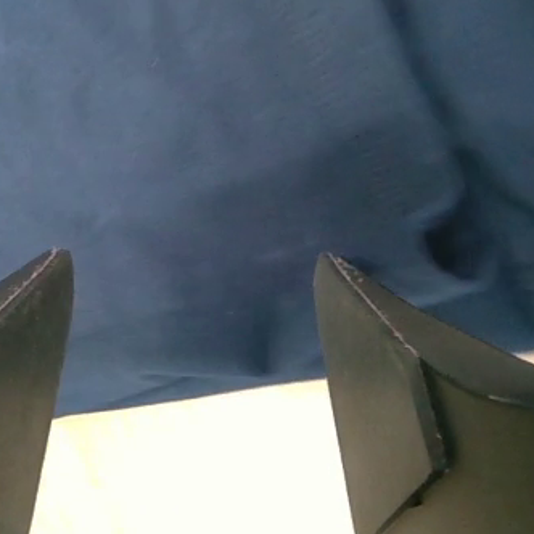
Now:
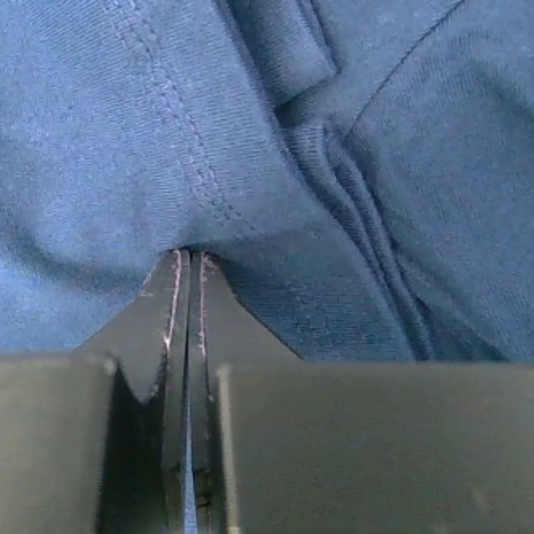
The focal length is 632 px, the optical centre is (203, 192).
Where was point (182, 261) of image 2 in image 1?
moved
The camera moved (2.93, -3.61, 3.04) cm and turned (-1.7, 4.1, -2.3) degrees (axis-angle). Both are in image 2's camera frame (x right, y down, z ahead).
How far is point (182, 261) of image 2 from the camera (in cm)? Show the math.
In image 1: it moved, so can't triangulate
Depth ≈ 13.6 cm
